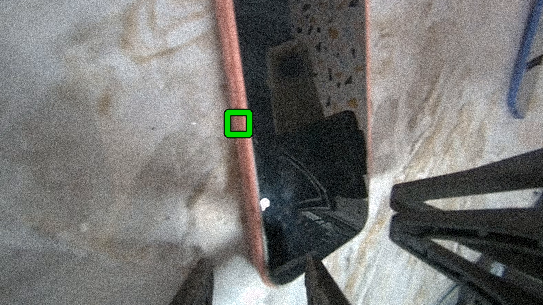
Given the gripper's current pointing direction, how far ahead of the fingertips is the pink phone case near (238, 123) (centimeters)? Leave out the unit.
2.2
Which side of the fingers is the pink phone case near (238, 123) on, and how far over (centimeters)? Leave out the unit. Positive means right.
-0.7
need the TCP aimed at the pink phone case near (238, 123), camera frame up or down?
up
